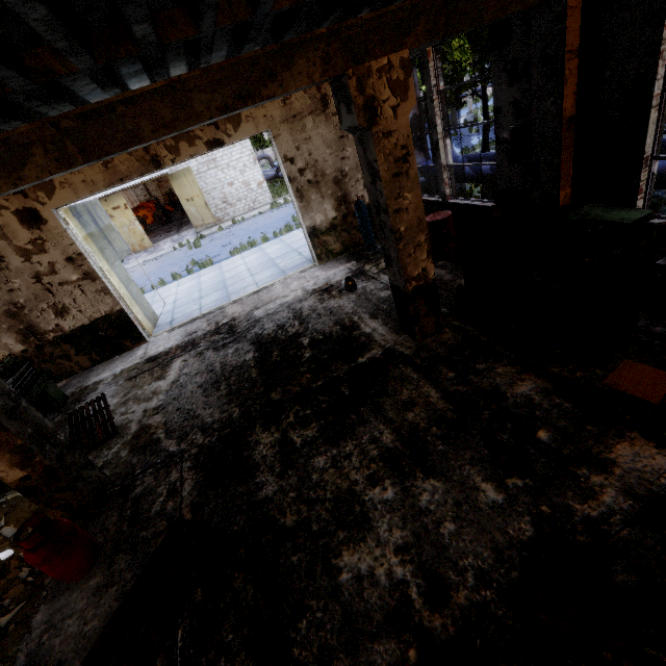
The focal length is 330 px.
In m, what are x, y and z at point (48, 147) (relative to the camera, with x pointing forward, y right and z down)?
(3.18, -2.72, -1.78)

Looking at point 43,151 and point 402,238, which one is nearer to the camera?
point 43,151

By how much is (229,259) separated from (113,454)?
11062 millimetres

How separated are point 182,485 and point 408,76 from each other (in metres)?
6.11

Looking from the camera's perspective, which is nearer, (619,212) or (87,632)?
(87,632)

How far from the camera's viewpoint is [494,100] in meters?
6.06

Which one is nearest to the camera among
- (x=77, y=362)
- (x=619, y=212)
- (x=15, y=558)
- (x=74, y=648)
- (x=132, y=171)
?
(x=74, y=648)

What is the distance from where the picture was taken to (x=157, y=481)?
4.96 meters

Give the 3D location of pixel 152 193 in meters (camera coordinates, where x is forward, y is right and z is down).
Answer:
(69.00, -37.41, -29.00)

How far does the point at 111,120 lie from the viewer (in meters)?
3.25

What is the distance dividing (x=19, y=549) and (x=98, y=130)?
545 cm

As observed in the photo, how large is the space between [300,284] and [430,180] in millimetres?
6634

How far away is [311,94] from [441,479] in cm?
941

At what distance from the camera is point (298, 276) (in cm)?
1038

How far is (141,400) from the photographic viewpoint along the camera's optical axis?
710 cm

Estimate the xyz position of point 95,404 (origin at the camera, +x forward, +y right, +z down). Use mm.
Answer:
(7426, -5302, 1590)

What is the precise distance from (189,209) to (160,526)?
81.9 ft

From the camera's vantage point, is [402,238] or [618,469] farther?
[402,238]

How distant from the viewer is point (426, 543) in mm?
3178

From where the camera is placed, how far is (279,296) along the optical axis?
375 inches

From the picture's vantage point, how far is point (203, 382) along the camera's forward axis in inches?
272

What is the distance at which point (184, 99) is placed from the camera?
11.1 ft

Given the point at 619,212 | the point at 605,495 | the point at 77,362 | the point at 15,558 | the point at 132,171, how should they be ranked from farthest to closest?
the point at 77,362 > the point at 132,171 > the point at 15,558 > the point at 619,212 > the point at 605,495
